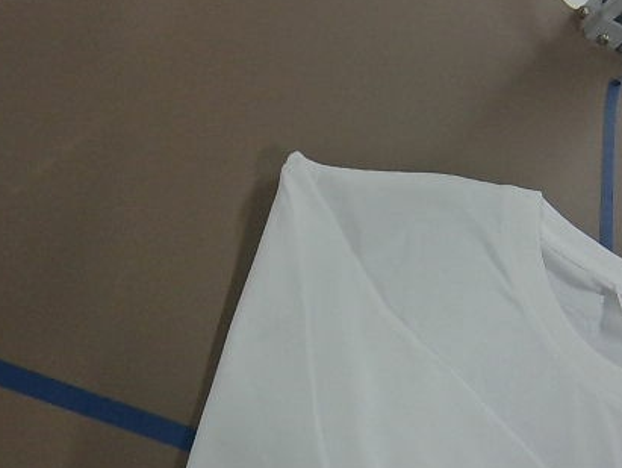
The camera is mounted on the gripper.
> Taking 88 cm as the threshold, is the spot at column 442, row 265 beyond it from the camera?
no
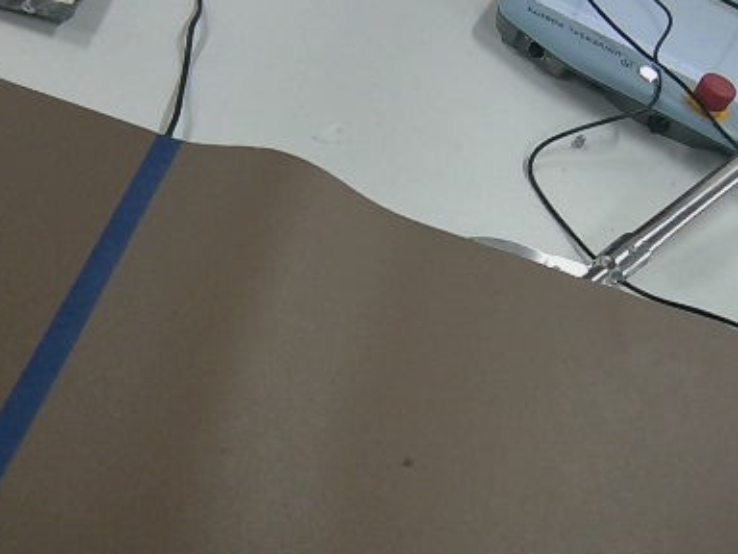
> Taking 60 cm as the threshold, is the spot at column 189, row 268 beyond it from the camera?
no
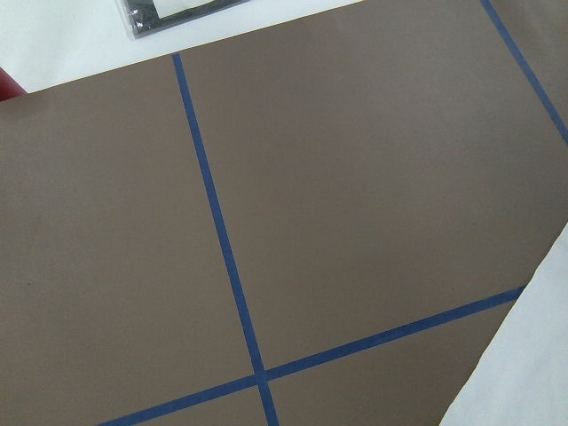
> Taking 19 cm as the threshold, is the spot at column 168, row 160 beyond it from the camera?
yes
